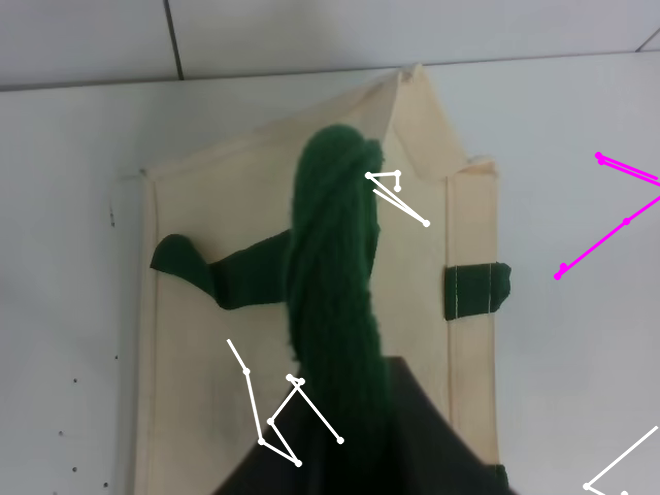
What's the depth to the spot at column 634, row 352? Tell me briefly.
It's about 456 mm away.
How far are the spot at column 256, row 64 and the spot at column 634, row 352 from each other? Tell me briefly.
Around 427 mm, point to point.
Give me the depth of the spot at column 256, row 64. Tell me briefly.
Somewhere near 470 mm.
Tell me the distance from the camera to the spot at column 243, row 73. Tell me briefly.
Maybe 481 mm.
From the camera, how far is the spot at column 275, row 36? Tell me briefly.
434 mm.
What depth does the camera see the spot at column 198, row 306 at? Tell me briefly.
About 407 mm from the camera.
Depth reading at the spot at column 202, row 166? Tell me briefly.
About 433 mm from the camera.
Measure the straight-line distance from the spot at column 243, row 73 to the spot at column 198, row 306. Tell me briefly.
Approximately 222 mm.
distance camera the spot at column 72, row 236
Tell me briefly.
Depth: 436 mm.
